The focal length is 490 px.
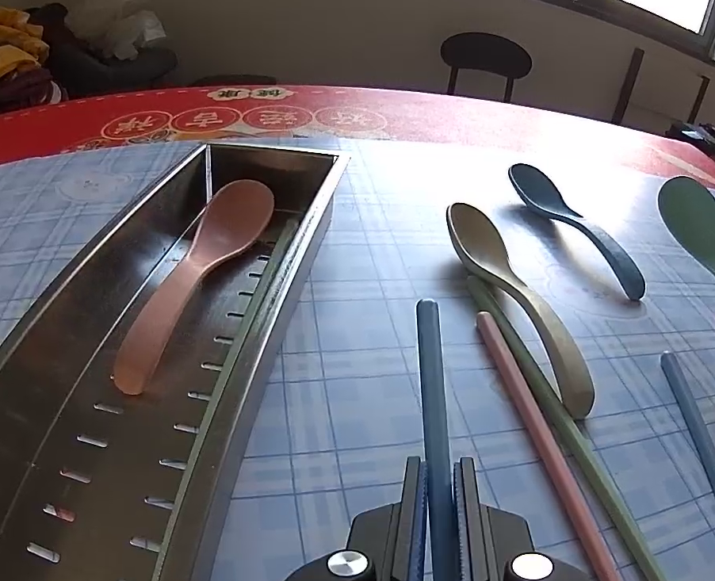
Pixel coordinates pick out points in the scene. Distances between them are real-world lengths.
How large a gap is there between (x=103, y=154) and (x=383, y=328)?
12.22 inches

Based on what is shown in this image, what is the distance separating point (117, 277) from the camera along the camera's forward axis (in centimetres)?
20.8

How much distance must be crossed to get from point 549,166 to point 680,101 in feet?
4.723

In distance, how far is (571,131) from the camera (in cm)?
55.9

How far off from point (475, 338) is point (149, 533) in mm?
161

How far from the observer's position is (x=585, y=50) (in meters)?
1.250

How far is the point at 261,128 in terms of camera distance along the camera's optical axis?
1.411 ft

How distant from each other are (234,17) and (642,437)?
127.5 centimetres

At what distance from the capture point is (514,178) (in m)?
0.345

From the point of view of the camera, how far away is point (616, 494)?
14.7 cm

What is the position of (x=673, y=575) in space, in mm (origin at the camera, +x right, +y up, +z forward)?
(109, -99, 123)

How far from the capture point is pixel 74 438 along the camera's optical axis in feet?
0.513

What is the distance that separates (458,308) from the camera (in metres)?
0.237

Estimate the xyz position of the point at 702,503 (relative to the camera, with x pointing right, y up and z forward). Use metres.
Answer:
(0.138, -0.085, 0.147)

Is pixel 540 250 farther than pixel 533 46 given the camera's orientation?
No

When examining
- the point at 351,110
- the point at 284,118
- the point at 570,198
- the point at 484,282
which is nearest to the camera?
the point at 484,282

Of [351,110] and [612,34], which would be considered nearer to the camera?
[351,110]
